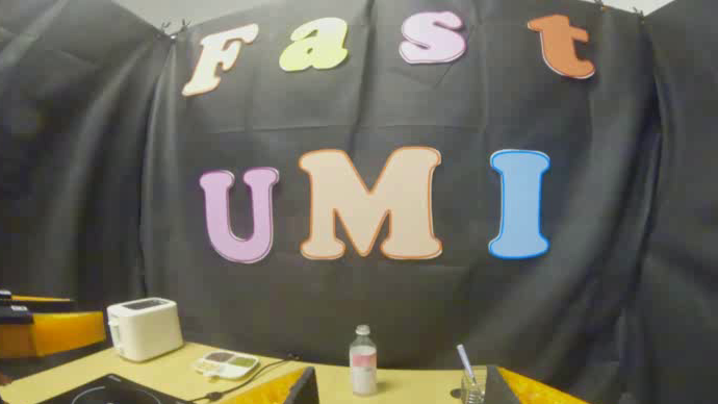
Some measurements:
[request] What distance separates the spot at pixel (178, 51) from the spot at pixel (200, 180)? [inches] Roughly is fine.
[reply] Roughly 27 in in a straight line.
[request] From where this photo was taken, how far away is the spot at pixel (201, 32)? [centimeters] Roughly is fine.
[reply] Depth: 109 cm.
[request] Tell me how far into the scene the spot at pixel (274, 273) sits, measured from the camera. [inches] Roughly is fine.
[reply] It's about 36 in away.
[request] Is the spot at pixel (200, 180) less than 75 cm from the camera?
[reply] no
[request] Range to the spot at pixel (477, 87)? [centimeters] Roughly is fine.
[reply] Roughly 84 cm.
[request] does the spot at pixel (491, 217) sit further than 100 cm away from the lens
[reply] no
